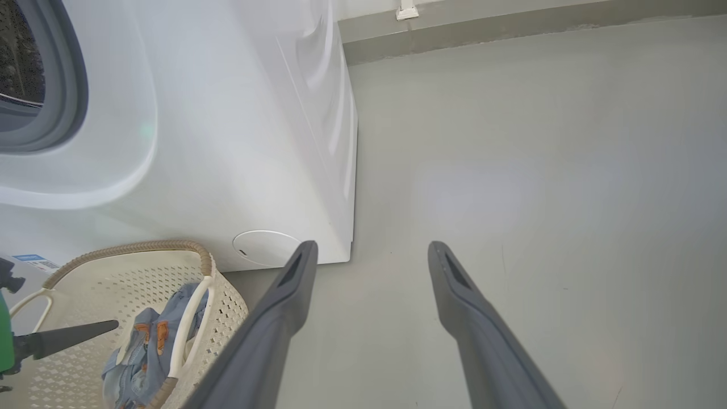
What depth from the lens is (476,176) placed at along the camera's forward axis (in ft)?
1.705

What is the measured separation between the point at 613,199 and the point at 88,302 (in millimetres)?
830

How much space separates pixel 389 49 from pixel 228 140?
77.0 centimetres

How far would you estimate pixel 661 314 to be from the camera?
0.325 m

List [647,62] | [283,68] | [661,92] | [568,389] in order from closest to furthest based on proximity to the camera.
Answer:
1. [283,68]
2. [568,389]
3. [661,92]
4. [647,62]

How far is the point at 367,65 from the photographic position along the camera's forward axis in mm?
905

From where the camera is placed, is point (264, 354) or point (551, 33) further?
point (551, 33)

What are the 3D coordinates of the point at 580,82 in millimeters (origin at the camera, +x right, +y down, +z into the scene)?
(511, -289, 642)

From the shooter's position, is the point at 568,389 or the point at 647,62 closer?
the point at 568,389

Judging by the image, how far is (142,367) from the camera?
1.145 feet

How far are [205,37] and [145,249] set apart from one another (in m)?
0.336

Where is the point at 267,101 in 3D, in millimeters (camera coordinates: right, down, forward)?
(-77, -84, 226)

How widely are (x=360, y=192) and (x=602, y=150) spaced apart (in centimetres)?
45.0

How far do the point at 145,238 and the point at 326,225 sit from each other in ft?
0.869

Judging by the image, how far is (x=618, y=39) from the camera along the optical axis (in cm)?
73.5

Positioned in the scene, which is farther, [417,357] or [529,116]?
[529,116]

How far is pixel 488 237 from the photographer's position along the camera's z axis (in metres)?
0.437

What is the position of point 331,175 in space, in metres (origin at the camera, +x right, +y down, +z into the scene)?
(-0.040, -0.037, 0.363)

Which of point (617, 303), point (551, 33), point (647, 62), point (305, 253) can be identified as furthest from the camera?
point (551, 33)

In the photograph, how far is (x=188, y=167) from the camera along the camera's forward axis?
28.3 centimetres

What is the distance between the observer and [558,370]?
12.33 inches

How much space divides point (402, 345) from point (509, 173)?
13.91 inches

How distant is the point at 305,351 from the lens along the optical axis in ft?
1.259
